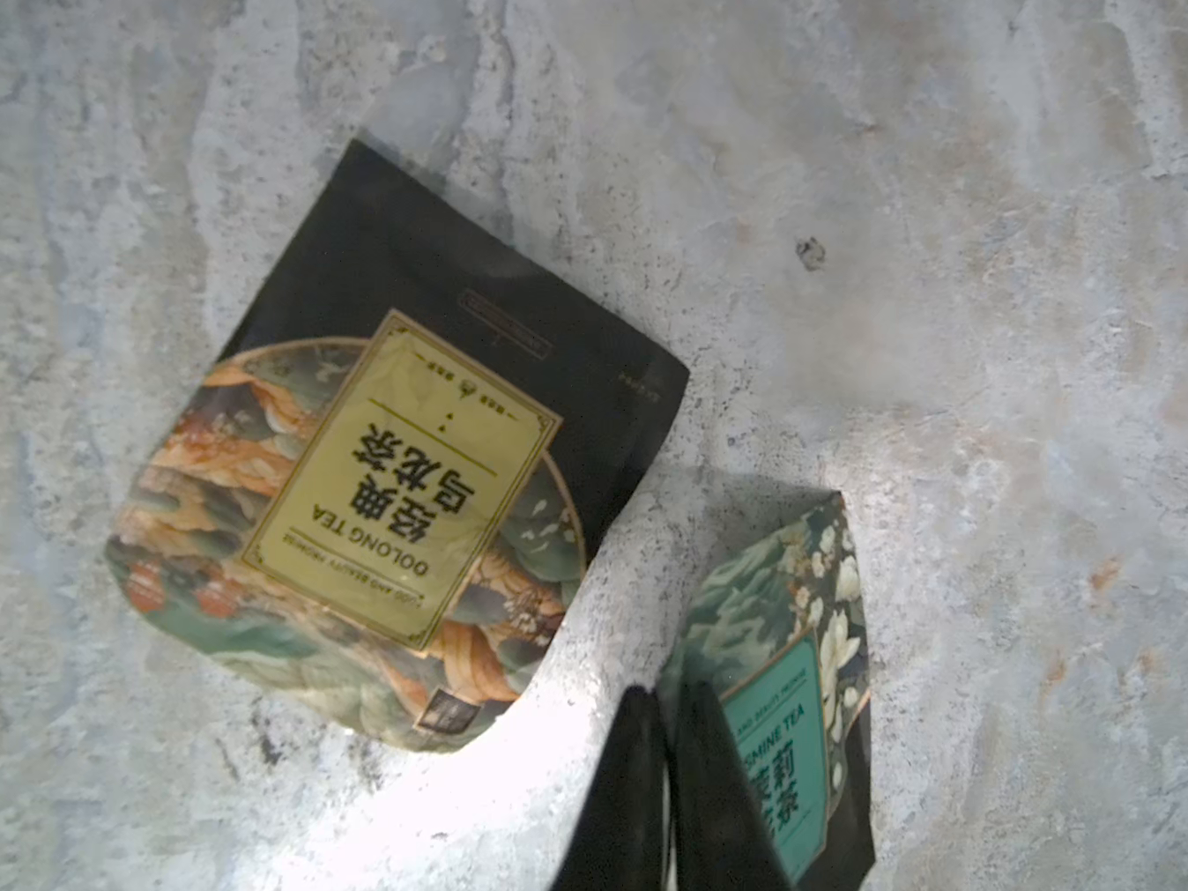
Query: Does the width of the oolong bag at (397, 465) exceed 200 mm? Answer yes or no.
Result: No.
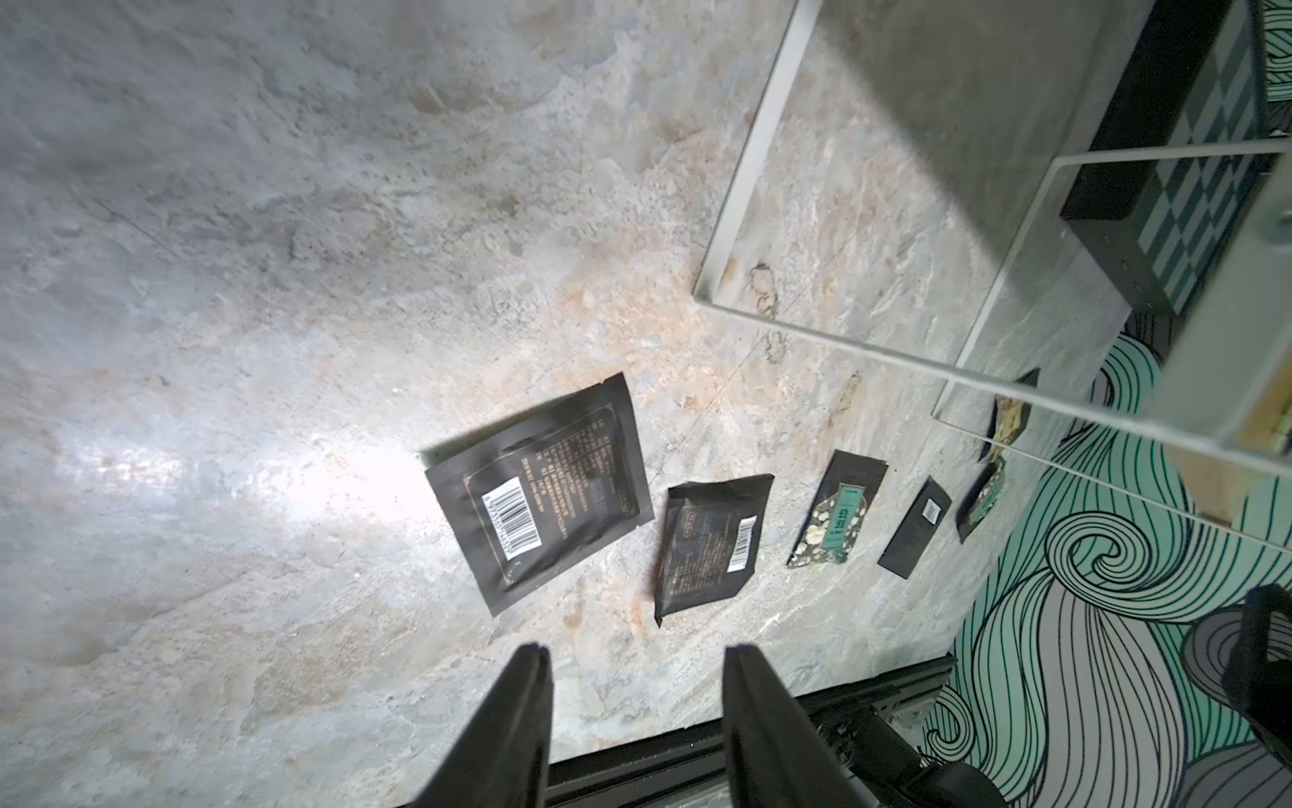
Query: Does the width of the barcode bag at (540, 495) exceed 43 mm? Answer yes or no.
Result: Yes.
